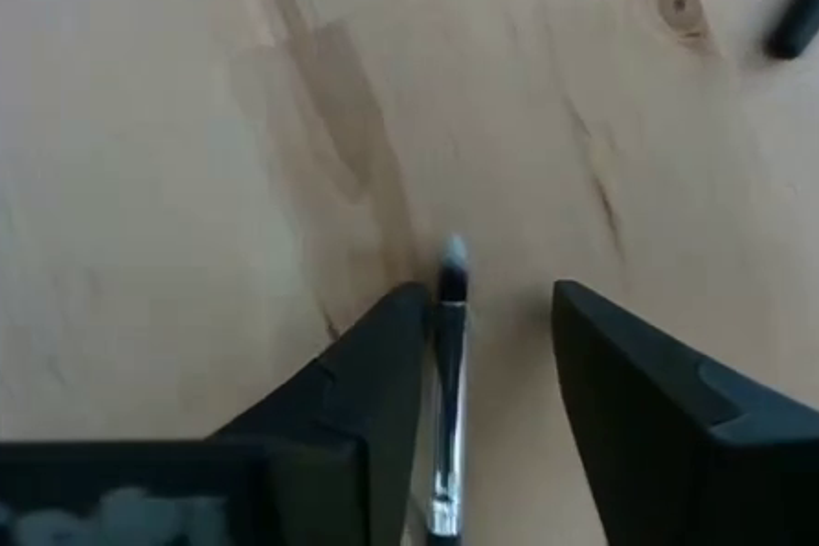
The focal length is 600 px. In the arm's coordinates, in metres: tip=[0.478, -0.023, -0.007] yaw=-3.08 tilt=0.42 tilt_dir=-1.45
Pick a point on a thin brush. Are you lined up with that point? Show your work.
Thin brush: at (450, 409)
Going straight down, the gripper lands at: (496, 311)
Gap right in the image ≈ -0.009 m
Gap up in the image ≈ -0.016 m
Image right, in the arm's axes = (cos(yaw), sin(yaw)) = (cos(-3.08), sin(-3.08)) = (-0.998, -0.062)
Image up, in the arm's axes = (-sin(yaw), cos(yaw)) = (0.062, -0.998)
Move = gap right × image right + gap up × image up = -0.009 × (-0.998, -0.062) + (-0.016) × (0.062, -0.998) = (0.008, 0.017) m
Goal = tip + move = (0.478, -0.023) + (0.008, 0.017) = (0.486, -0.006) m
Distance to move = √(0.008² + 0.017²) = 0.019 m
Lined up (within 0.02 m)? 0.019 < 0.02, so yes
